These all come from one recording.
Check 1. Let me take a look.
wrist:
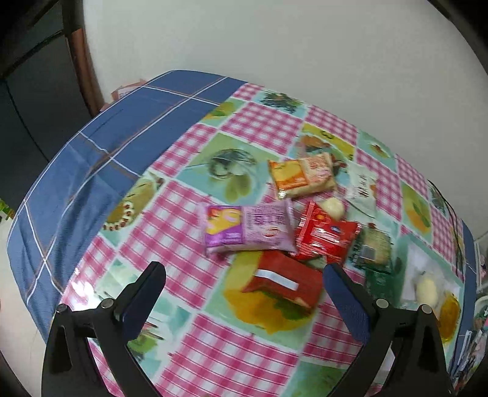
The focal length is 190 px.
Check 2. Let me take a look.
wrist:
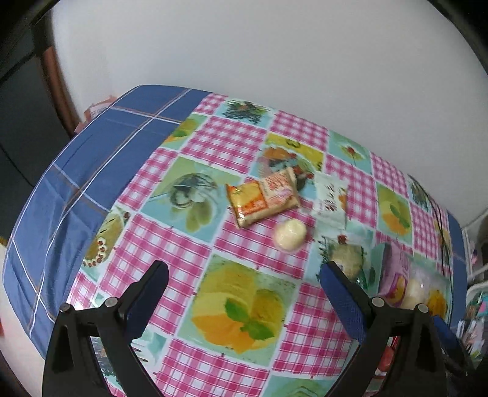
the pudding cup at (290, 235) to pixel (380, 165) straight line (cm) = 32.4
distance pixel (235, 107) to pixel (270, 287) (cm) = 35.8
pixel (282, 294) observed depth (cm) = 21.2
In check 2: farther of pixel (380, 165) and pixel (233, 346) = pixel (380, 165)
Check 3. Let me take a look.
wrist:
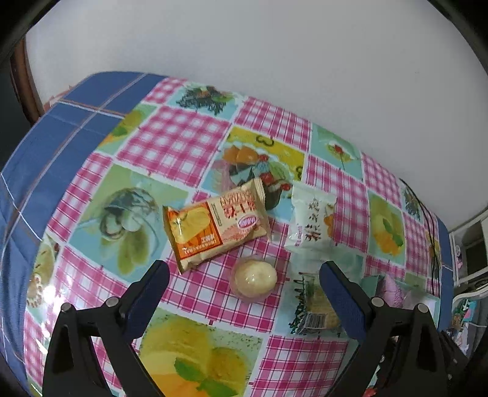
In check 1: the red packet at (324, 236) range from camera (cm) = 18.5
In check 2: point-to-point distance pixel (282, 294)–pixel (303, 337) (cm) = 6.6
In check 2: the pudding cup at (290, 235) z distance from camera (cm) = 21.7
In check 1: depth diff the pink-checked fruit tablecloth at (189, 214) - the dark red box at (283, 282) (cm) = 5.3
